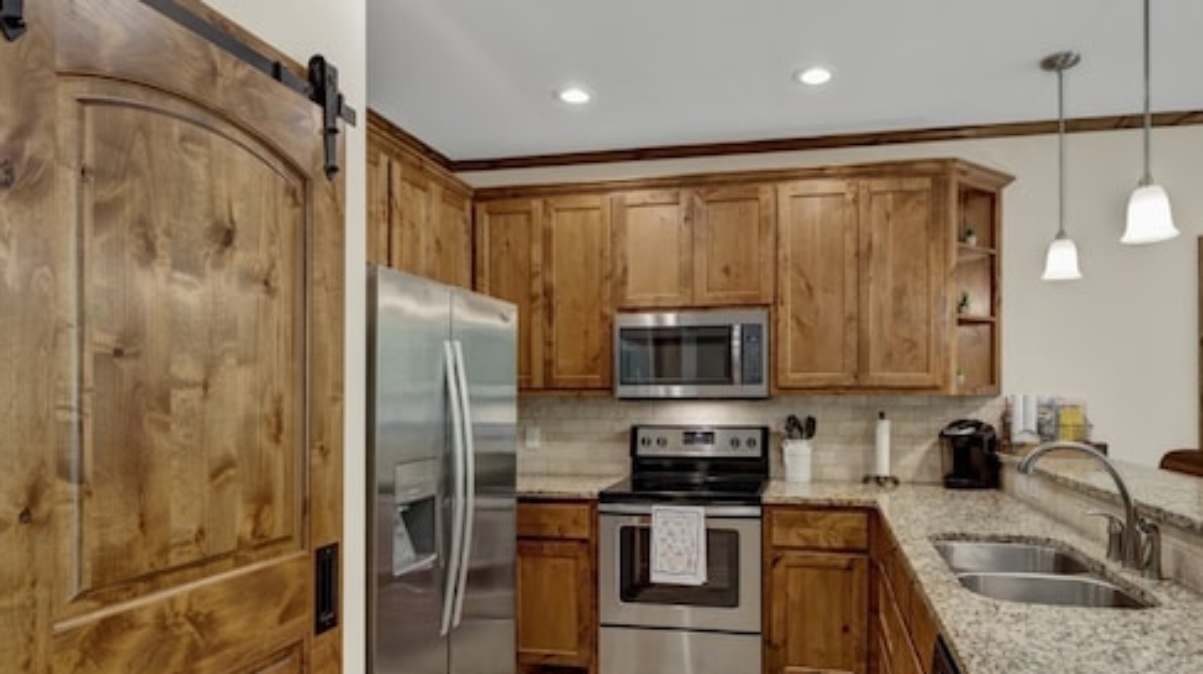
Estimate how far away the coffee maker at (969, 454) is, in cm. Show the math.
Opposite edges: (969, 418), (969, 489)
True size ≈ 34.4 cm
Apparent size = 489 - 418 = 71 px
Focal length ≈ 680 px
Distance from the camera = focal length · true size / apparent size = 680 · 34.4 / 71 = 329.5 cm
